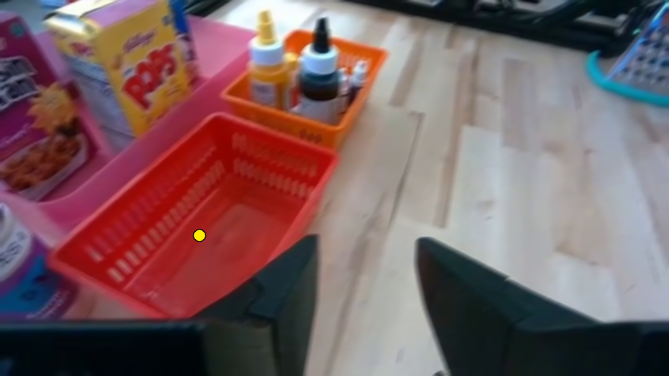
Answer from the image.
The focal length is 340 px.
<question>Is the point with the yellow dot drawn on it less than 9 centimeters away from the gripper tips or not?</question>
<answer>no</answer>
